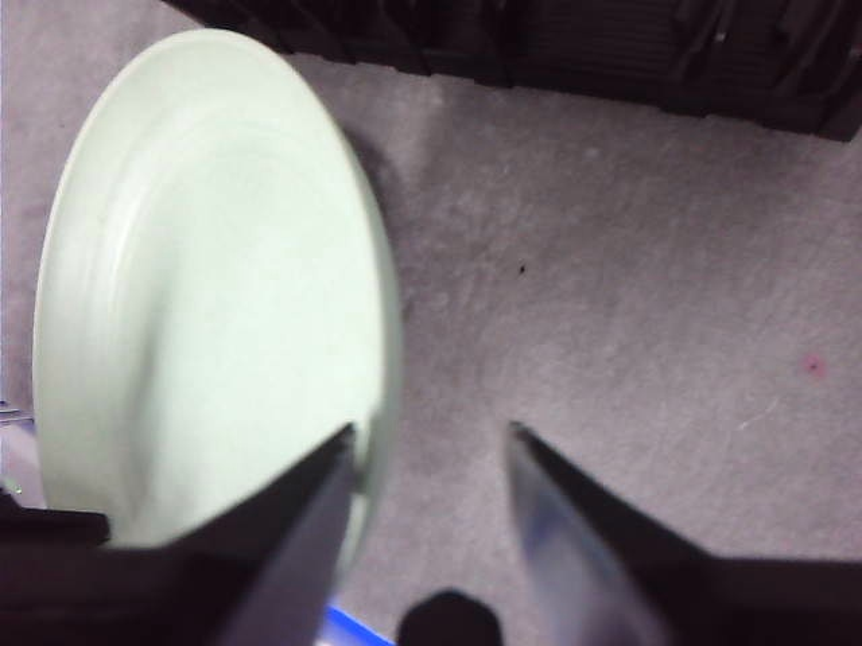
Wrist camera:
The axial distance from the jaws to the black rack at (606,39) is 26.2 centimetres.
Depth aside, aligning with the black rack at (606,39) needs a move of 9.4 centimetres right and 9.6 centimetres up.
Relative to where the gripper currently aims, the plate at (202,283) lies 8.8 centimetres left and 0.4 centimetres up.
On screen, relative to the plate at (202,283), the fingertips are lower.
